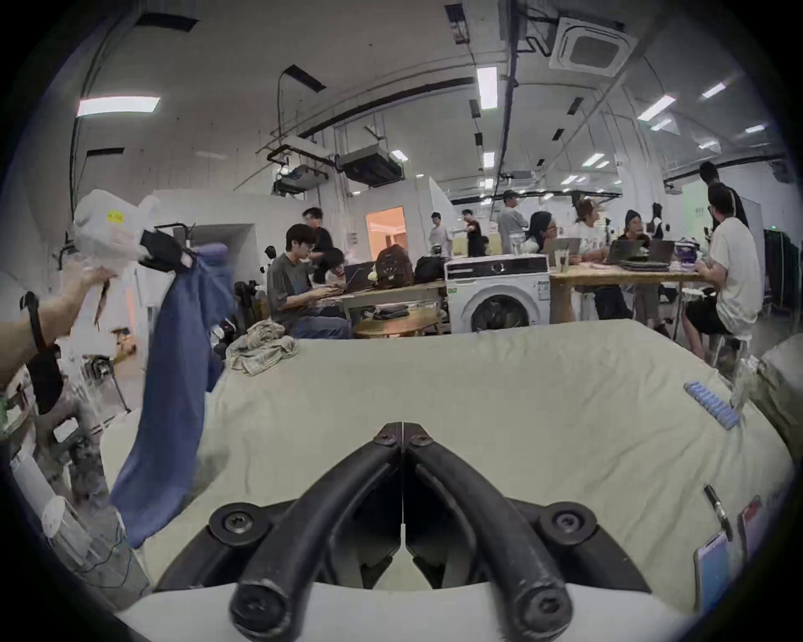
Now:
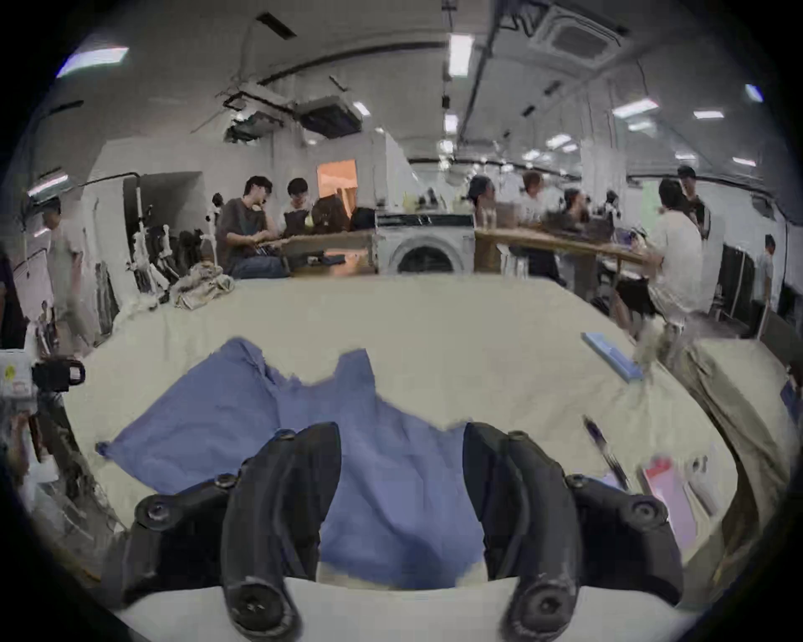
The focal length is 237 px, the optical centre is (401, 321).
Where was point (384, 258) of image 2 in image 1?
[457, 310]
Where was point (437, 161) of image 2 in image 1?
[479, 199]
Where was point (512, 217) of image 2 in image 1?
[577, 253]
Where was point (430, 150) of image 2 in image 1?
[471, 189]
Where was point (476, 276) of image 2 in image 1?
[559, 327]
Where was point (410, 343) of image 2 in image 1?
[531, 431]
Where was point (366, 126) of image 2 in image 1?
[407, 172]
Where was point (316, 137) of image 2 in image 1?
[361, 187]
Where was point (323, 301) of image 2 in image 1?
[408, 373]
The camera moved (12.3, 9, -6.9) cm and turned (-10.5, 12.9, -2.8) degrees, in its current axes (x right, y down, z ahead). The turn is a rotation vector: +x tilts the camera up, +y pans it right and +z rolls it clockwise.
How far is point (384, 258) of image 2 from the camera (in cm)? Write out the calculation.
Same point in image 1: (457, 310)
Lens distortion: small
Corrected for the turn = (457, 310) rotated by (10.5, -12.9, 2.8) degrees = (405, 268)
Parallax in x = 405 - 384 = 21 px
Pixels from centre = 405 - 401 = 4 px
Depth = (focal length · move right - pixels from centre · move ahead) / parallax = (237 · 12.3 - 4 · (-6.9)) / 21 = (2915.1 - (-27.6)) / 21 = 2942.7 / 21 = 140.1 cm
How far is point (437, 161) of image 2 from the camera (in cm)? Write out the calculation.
Same point in image 1: (479, 199)
Lens distortion: too large to triangulate
Estimated depth ≈ 654.7 cm
